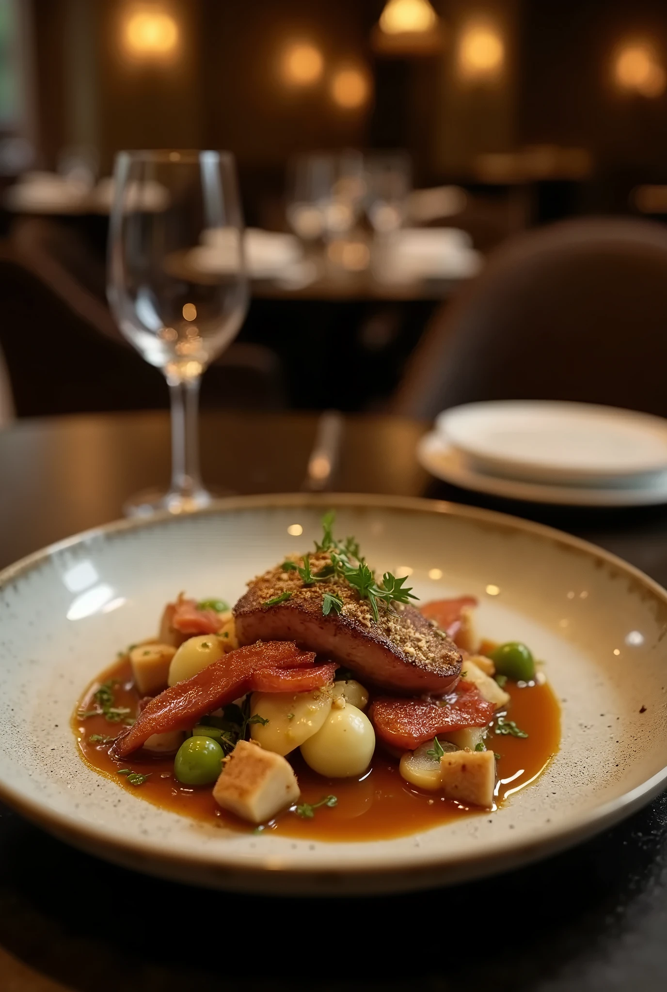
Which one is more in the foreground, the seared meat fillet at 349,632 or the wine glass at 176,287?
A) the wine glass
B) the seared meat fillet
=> B)
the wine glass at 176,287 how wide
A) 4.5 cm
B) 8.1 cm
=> B)
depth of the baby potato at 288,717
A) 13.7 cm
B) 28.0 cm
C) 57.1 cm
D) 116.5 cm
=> C)
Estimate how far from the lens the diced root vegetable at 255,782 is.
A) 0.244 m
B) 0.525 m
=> B)
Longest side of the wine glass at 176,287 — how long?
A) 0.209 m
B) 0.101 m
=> A)
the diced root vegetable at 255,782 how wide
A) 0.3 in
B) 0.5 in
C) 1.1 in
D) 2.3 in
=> C)
